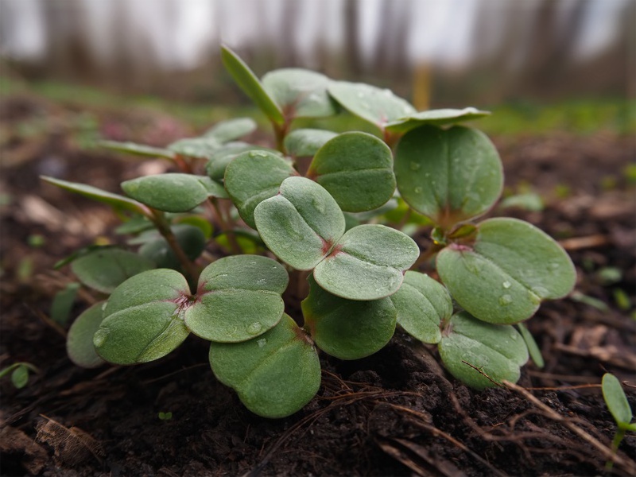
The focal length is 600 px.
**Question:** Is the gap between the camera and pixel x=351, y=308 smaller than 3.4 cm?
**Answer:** nope

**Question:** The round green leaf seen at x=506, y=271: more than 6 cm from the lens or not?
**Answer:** yep

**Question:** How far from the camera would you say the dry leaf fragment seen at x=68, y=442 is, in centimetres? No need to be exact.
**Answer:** 8 cm

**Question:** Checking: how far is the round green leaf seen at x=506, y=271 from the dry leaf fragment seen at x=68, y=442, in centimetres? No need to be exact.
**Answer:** 7 cm

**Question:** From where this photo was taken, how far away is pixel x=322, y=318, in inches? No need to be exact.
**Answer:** 3 in

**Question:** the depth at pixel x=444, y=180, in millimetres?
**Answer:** 97 mm

